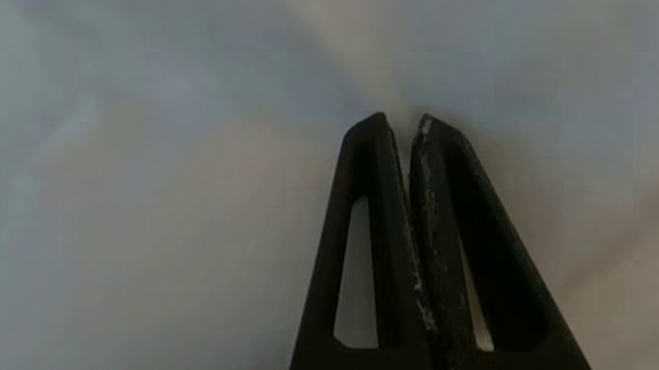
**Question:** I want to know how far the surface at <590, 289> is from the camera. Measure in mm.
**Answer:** Close to 162 millimetres.

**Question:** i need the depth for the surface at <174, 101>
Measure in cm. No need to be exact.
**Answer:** The surface at <174, 101> sits about 17 centimetres away.

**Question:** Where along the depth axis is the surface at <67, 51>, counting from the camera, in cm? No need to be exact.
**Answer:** I'd say 18 centimetres.

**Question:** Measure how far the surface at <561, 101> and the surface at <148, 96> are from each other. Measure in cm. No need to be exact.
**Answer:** That's roughly 10 centimetres.

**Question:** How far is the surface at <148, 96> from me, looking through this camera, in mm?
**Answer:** The depth is 172 millimetres.

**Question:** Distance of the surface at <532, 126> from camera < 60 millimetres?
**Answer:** no

